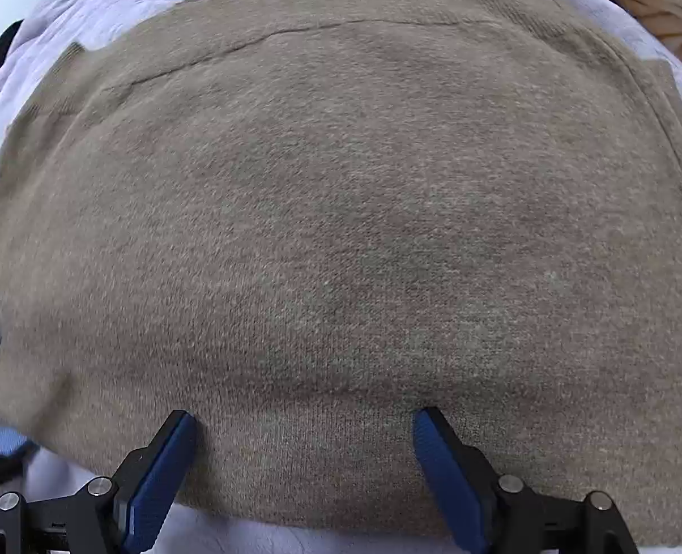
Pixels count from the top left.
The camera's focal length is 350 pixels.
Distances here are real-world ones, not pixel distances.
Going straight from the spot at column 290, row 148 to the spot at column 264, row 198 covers 0.019 m.
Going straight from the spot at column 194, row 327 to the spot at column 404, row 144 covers 0.084 m.
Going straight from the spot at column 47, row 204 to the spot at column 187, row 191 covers 0.103 m.
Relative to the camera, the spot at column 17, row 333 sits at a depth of 0.116 m.
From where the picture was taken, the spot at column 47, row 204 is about 0.133 m away.
